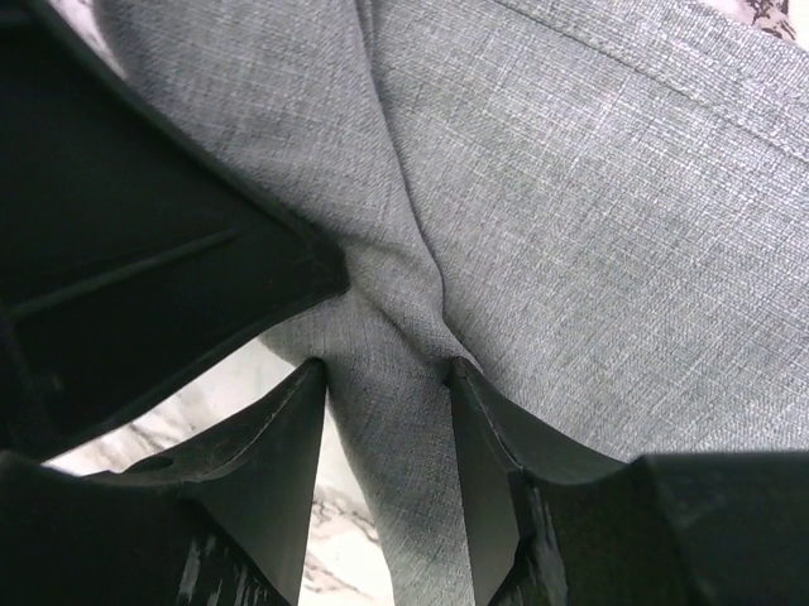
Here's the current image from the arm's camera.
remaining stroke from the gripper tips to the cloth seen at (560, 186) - 3 centimeters
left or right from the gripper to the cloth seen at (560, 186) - Right
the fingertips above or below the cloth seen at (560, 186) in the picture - Below
